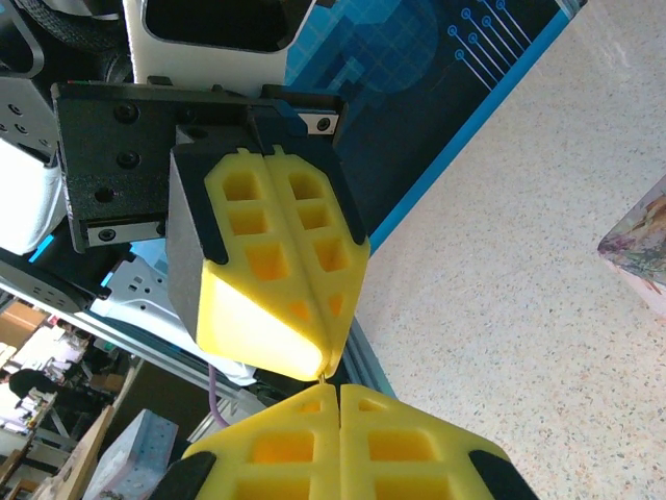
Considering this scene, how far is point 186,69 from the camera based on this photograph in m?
0.13

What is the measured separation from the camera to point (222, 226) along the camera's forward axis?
4.07 inches

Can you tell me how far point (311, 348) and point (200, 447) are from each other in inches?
1.55

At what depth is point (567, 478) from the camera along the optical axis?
0.31m

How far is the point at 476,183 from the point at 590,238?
245 millimetres

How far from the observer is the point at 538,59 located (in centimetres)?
70.0

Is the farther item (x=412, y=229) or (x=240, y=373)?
(x=412, y=229)

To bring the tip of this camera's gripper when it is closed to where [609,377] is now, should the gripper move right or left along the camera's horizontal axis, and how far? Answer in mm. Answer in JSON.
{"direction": "right", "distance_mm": 219}

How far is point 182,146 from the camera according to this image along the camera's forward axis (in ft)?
0.36

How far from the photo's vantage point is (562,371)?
357 mm

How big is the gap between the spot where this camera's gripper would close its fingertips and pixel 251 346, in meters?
0.03

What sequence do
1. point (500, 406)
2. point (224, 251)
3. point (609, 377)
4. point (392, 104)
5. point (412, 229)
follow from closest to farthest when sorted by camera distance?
1. point (224, 251)
2. point (609, 377)
3. point (500, 406)
4. point (412, 229)
5. point (392, 104)

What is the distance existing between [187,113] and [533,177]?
0.52m

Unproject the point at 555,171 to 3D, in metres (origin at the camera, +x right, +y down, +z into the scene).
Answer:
(0.278, -0.104, 0.510)

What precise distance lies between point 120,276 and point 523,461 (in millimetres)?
417

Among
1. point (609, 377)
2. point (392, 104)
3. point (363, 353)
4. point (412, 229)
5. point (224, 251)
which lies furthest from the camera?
point (392, 104)

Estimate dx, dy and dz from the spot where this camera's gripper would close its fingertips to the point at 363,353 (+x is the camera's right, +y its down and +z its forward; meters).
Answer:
(0.042, 0.113, 0.514)

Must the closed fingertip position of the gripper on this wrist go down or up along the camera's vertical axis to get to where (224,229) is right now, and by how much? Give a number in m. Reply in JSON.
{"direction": "up", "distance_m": 0.041}

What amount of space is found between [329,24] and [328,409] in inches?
29.95

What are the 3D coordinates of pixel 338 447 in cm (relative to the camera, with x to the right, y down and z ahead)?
(0.1, 3.1, 6.5)

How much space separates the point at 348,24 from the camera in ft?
2.33

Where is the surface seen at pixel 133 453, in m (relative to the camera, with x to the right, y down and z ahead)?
(-0.340, 0.338, 0.684)

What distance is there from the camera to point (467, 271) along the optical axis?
53.2 centimetres

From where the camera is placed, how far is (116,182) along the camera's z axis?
0.13 m

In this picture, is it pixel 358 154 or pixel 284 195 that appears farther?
pixel 358 154

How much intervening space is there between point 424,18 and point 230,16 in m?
0.74

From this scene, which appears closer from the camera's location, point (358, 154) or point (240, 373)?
point (240, 373)
